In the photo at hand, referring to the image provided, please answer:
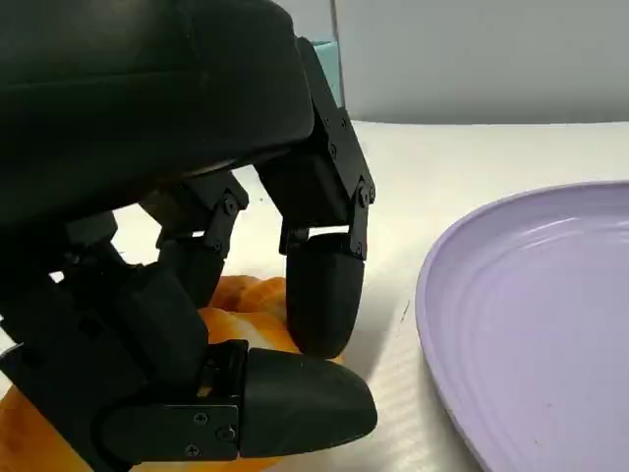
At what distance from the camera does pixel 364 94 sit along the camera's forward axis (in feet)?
1.44

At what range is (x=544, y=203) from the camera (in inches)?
7.04

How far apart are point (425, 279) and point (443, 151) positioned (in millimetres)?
221

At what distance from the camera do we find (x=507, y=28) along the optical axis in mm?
348

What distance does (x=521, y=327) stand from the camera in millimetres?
137

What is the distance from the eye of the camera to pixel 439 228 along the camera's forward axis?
0.22 m

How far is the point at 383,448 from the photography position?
0.369ft

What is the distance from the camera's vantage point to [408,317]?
0.16 meters

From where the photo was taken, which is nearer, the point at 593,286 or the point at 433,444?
the point at 433,444

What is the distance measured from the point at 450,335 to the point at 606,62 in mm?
341

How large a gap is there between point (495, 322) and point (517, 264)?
3.6 centimetres

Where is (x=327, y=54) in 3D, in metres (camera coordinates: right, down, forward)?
(0.005, -0.125, 0.263)

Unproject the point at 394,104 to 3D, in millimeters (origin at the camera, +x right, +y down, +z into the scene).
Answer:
(83, -149, 431)

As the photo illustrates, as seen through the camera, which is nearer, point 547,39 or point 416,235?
point 416,235

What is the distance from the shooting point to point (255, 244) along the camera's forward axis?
23.6cm

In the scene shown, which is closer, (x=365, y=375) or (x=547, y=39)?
(x=365, y=375)

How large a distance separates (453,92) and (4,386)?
0.42 m

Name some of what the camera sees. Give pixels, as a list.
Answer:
- orange bread (241,310)
